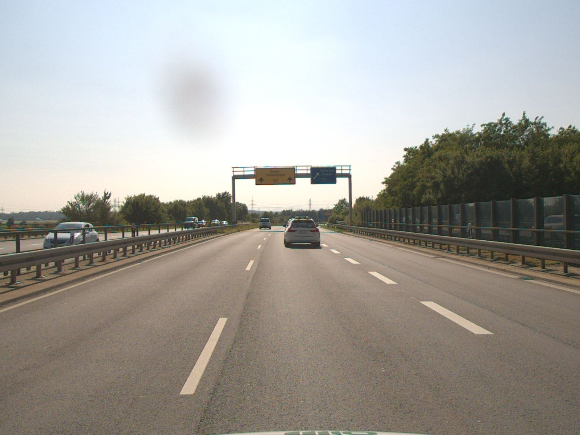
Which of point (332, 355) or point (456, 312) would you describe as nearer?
point (332, 355)

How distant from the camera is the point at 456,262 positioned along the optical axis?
20725 mm

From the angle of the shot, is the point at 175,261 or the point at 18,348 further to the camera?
the point at 175,261

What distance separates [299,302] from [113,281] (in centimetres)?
563

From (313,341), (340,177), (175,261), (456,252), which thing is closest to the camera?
(313,341)

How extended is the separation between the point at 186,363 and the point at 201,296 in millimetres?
5354

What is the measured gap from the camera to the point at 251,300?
11.0 metres

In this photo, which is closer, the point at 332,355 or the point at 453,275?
the point at 332,355

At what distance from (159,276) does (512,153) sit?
168ft

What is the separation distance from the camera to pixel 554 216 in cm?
1848

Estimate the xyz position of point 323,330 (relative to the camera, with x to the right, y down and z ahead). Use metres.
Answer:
(0.46, 1.50, 8.14)

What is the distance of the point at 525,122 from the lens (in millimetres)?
66106

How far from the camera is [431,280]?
14.6 m

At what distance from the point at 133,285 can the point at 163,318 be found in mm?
4761

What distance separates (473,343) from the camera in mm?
7212

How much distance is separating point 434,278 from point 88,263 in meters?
10.4

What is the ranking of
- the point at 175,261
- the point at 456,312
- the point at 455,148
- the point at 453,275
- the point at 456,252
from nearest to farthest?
the point at 456,312, the point at 453,275, the point at 175,261, the point at 456,252, the point at 455,148

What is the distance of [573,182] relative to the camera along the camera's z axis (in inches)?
2191

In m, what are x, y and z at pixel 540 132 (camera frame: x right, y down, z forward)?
(29.12, -9.44, 67.44)

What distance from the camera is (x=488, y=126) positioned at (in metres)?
71.7

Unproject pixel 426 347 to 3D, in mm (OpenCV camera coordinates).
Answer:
(1647, 1497, 7055)

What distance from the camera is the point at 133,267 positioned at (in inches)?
716

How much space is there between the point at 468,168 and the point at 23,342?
5447cm
